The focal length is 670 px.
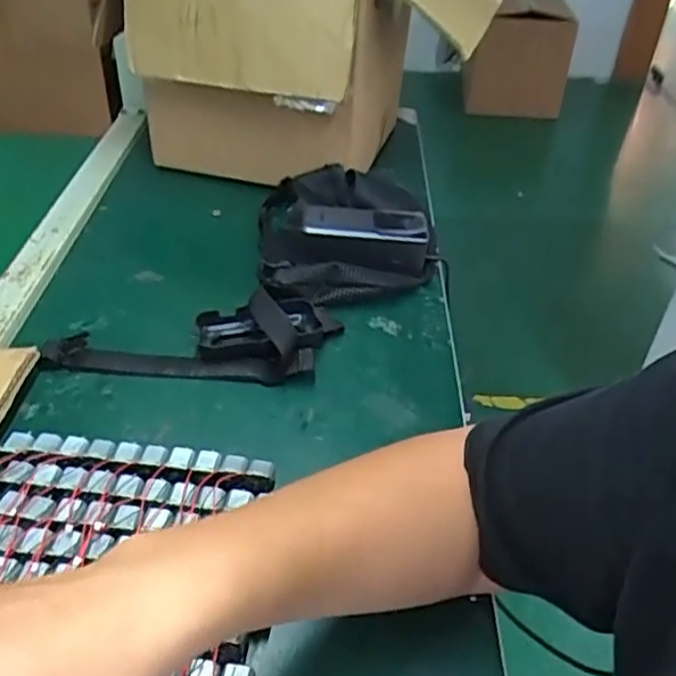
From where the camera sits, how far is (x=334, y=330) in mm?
632

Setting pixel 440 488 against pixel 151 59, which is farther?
pixel 151 59

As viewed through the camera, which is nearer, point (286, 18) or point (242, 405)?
point (242, 405)

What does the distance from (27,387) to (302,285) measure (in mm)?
258

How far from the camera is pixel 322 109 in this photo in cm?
72.2

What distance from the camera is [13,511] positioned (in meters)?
0.447

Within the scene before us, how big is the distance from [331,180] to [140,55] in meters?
0.250

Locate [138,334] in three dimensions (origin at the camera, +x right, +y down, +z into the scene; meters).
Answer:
(-0.186, -0.004, 0.628)

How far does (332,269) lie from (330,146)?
219 millimetres

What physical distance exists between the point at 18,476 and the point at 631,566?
1.286 feet

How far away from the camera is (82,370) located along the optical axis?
575 millimetres

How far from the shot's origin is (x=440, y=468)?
1.245 feet

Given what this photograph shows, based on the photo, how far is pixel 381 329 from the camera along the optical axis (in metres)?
0.652

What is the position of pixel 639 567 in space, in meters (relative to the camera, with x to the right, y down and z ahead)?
(0.123, 0.094, 0.276)

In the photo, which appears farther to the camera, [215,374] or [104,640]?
[215,374]

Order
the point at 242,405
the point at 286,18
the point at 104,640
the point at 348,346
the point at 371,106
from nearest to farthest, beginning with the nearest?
the point at 104,640 < the point at 242,405 < the point at 348,346 < the point at 286,18 < the point at 371,106

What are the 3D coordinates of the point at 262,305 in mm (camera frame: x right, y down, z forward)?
(-64, -27, 571)

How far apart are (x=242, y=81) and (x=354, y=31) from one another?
145 millimetres

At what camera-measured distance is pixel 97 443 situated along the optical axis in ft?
1.626

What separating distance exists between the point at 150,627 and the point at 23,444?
29.8 cm

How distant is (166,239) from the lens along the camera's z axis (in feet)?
2.422

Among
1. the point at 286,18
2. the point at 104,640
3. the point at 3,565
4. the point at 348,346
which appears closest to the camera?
the point at 104,640

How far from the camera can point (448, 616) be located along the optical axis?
411mm
